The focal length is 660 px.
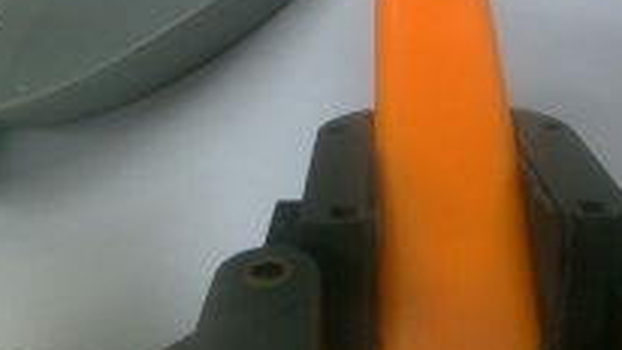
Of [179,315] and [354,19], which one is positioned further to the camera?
[354,19]

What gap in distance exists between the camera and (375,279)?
0.082 metres

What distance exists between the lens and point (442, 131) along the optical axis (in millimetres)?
87

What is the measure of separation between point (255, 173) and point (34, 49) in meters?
0.133

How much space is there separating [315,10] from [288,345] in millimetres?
187

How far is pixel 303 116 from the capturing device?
207 mm

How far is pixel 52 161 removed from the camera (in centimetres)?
23.9

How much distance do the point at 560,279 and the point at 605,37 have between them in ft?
0.427

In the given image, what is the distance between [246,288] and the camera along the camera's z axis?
0.071 metres

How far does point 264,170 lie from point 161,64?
0.183ft

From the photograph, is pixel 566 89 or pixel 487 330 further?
pixel 566 89

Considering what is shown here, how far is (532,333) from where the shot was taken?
0.079 meters

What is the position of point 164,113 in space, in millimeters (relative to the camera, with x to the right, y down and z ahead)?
(-50, -22, 231)

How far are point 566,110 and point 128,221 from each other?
0.440 feet

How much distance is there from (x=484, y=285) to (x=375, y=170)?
2.2 cm

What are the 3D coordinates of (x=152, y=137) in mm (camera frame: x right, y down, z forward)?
(-53, -13, 226)

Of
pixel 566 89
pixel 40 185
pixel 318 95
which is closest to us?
pixel 566 89

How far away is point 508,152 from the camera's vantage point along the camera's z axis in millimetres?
91

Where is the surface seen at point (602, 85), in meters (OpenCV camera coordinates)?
(0.080, -0.024, 0.172)

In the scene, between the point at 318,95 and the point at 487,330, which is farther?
the point at 318,95

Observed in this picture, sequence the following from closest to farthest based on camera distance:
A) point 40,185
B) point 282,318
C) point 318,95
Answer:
point 282,318
point 318,95
point 40,185

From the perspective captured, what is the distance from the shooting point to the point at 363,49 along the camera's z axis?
8.39 inches

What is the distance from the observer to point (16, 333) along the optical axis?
0.201 m
